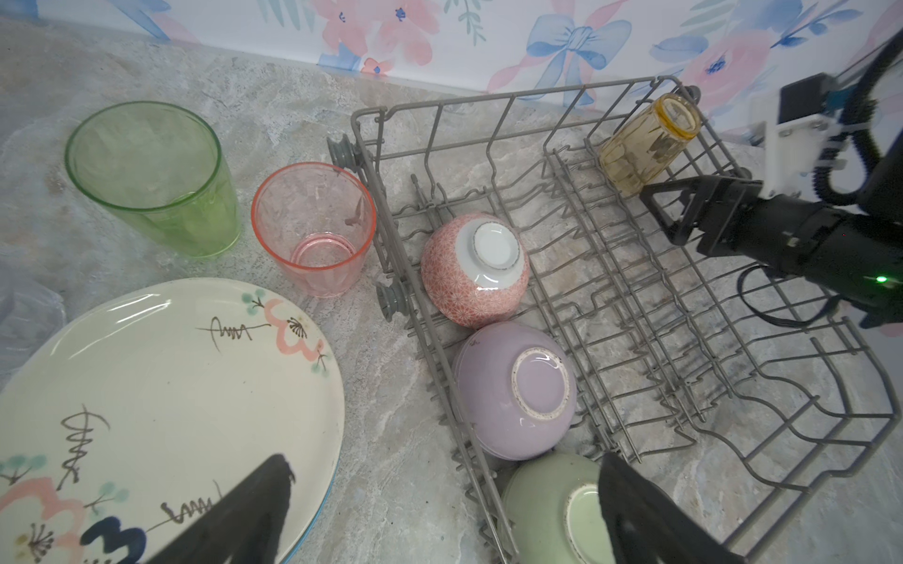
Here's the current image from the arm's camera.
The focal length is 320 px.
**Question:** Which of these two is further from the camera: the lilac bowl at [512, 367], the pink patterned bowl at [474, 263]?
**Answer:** The pink patterned bowl.

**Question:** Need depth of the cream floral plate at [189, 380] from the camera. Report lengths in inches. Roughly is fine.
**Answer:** 9 in.

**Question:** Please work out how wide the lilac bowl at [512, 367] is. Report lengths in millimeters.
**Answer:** 91 mm.

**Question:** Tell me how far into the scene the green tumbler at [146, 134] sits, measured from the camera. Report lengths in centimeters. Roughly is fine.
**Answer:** 23 cm.

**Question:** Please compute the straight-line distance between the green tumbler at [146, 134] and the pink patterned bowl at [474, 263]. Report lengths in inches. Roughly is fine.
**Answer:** 10 in.

